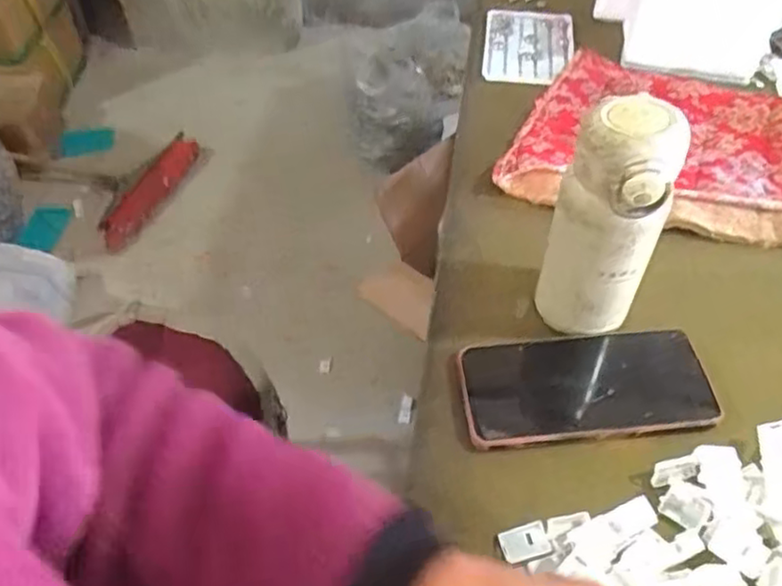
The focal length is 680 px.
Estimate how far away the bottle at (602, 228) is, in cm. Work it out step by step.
Edges: (646, 92), (567, 334)
Real span ≈ 16.7 cm
Apparent span = √((646 − 567)² + (334 − 92)²) = 255 px
Distance = focal length × real span ÷ apparent span = 680 × 16.7 ÷ 255 = 44.5 cm
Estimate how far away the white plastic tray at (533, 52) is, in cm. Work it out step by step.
Edges: (483, 47), (574, 47)
Real span ≈ 9.9 cm
Apparent span = 574 − 483 = 91 px
Distance = focal length × real span ÷ apparent span = 680 × 9.9 ÷ 91 = 74.0 cm
